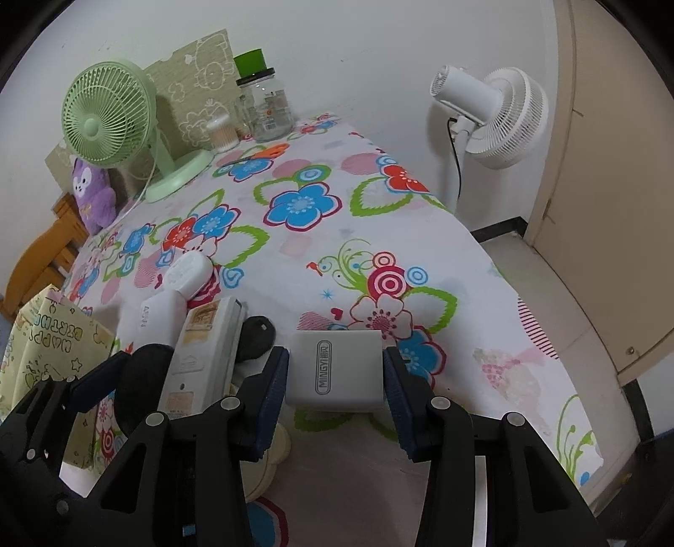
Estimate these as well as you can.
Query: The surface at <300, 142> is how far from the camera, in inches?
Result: It's roughly 15.1 in from the lens.
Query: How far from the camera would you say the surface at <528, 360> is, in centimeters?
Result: Around 12.3 cm.
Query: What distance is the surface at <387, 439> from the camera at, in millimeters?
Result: The camera is 119 mm from the surface at <387, 439>.
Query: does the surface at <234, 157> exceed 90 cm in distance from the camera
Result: No.
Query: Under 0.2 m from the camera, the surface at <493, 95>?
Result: No.
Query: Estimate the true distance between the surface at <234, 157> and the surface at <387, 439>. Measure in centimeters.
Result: 49.2 cm or so.
